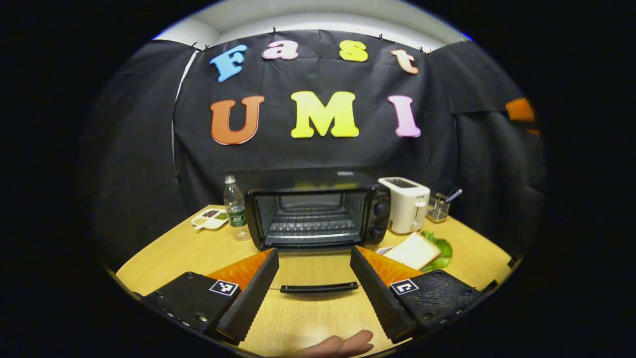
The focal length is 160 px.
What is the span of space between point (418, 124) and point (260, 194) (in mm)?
878

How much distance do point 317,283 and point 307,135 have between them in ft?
2.226

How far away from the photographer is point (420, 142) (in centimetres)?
71.6

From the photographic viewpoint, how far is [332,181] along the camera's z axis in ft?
1.258

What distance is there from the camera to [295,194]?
0.319 meters

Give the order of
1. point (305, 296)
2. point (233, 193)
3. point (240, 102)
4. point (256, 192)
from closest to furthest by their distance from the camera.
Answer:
point (305, 296) → point (256, 192) → point (233, 193) → point (240, 102)

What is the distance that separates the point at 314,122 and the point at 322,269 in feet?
2.276

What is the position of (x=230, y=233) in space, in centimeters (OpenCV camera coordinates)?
(-27.5, 19.0, 42.9)

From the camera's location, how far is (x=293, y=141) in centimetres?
72.6

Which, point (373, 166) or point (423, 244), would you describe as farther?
point (373, 166)

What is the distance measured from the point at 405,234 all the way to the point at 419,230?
0.195 feet

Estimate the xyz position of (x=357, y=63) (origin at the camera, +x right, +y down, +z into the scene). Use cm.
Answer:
(23.9, -78.9, 66.3)

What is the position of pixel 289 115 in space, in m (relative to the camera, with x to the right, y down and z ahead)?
(-0.129, -0.365, 0.708)

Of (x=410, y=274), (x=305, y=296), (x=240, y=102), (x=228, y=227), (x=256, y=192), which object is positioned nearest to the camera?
(x=410, y=274)

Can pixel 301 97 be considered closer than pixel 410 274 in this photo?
No

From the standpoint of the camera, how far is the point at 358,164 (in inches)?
29.27

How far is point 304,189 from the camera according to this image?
32.1 cm

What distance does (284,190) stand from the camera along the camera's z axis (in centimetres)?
31.8

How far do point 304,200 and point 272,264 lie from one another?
0.413m

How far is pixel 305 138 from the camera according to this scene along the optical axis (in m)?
0.730

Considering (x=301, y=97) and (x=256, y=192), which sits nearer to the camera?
(x=256, y=192)

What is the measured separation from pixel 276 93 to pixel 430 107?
0.880m

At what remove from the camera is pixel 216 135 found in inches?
26.35
